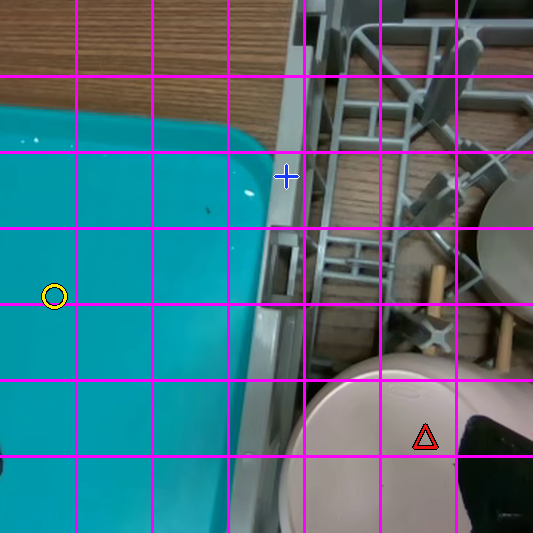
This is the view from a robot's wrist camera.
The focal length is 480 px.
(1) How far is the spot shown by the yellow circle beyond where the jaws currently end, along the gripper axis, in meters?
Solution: Still 0.195 m.
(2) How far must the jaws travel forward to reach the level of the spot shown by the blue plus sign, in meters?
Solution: 0.097 m along the approach axis.
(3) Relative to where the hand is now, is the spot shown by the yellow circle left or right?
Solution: Confirmed: left.
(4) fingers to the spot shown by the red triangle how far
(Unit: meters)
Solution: Around 0.098 m to the spot shown by the red triangle.
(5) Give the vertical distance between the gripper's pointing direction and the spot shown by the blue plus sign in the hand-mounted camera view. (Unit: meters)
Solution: 0.028 m up in the tool frame.
